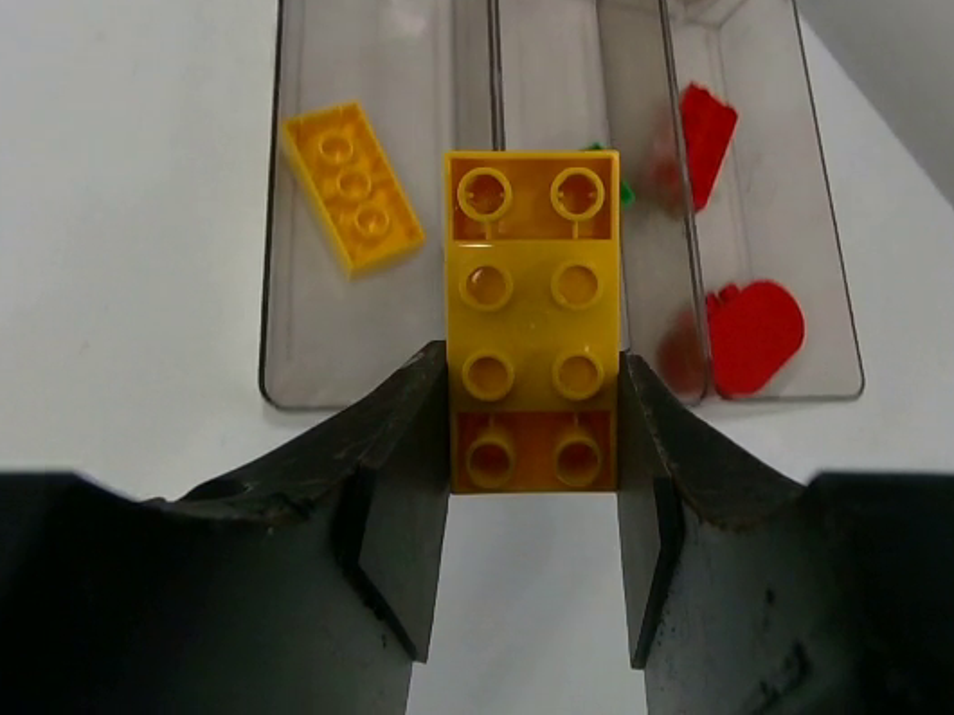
- Check which of the smoky three-compartment tray and the yellow brick is farther from the camera.
- The smoky three-compartment tray, by depth.
- How wide does the yellow brick measure?
- Close to 3.5 centimetres.
- How long is it, the yellow brick?
- close to 6.6 centimetres
